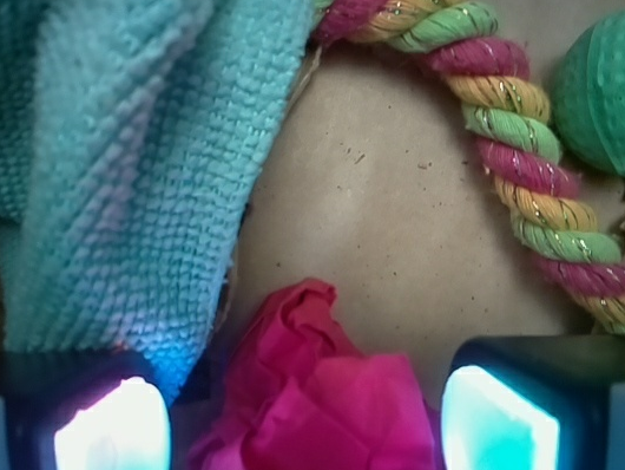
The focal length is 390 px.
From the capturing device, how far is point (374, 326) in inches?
4.26

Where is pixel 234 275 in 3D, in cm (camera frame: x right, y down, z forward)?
(-2.1, 1.1, 10.2)

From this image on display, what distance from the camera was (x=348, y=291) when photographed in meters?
0.107

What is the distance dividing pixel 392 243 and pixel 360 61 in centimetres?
5.0

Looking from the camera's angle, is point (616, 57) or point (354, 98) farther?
point (354, 98)

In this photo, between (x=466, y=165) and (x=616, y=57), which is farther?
(x=466, y=165)

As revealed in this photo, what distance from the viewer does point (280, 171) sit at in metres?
0.104

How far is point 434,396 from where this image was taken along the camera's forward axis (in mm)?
111

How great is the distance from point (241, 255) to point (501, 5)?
0.337 feet

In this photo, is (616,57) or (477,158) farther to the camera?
(477,158)

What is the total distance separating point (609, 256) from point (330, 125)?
0.076 metres

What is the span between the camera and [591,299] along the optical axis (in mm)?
95

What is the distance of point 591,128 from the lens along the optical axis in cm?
8.8

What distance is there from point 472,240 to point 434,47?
2.05 inches

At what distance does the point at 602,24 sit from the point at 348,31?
0.197 ft

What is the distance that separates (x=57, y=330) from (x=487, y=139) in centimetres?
10.4

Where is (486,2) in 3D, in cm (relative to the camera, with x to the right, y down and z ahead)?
(5.0, -6.6, 10.8)

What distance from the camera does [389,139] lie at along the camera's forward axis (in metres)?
0.107

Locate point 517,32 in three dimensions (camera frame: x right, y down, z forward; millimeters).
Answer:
(59, -58, 110)

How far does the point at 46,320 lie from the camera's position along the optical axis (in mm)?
64

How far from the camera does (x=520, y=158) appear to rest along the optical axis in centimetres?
9.3
